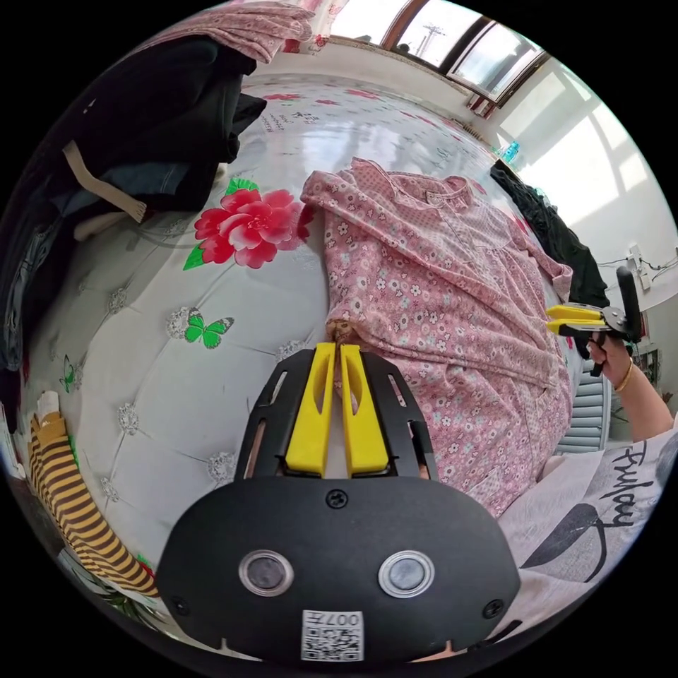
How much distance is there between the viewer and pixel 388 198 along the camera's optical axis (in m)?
0.216

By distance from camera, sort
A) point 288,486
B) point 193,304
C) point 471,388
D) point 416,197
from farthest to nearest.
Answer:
point 416,197, point 471,388, point 193,304, point 288,486

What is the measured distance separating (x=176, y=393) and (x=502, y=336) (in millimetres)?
373

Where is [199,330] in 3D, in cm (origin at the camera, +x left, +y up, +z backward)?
(12.9, 1.2, -15.2)

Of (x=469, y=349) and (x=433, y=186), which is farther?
(x=433, y=186)

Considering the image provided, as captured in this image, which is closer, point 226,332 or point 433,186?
point 226,332

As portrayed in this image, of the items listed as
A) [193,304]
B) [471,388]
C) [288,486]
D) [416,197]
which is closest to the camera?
[288,486]

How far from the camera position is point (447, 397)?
0.618 ft

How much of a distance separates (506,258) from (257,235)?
16.45 inches

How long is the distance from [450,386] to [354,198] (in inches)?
8.91

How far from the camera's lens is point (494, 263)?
0.251 meters

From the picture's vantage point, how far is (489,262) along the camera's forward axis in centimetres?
24.9

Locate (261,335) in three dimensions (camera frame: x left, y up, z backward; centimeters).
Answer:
(7.0, 0.8, -16.5)

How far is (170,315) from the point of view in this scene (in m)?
0.147

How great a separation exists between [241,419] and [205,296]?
11.8cm

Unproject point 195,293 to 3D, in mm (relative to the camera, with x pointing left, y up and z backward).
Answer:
(141, 49, -158)

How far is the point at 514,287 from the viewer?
0.828 ft

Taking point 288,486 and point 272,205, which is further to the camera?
point 272,205

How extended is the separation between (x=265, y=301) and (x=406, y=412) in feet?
0.498

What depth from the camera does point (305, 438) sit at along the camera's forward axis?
0.224ft

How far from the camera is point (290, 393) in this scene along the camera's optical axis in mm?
84

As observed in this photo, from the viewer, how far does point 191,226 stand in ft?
0.555

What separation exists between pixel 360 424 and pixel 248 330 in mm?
134
